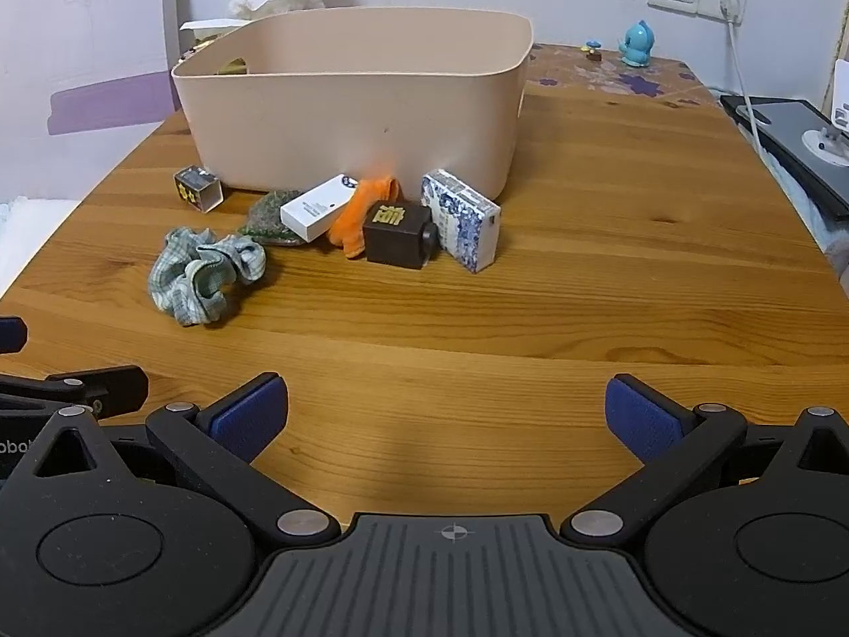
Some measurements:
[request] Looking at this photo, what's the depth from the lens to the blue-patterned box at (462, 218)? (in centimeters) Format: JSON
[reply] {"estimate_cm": 31.4}
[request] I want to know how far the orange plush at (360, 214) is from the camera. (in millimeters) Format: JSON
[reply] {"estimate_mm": 331}
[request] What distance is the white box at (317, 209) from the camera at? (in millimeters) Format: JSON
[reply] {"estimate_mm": 326}
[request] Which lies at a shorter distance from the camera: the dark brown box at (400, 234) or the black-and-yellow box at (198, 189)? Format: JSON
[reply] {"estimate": "dark brown box"}
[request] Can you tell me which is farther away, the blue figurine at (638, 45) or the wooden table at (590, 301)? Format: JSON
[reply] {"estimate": "blue figurine"}
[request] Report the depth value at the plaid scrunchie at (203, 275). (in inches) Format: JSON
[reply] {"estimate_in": 10.8}
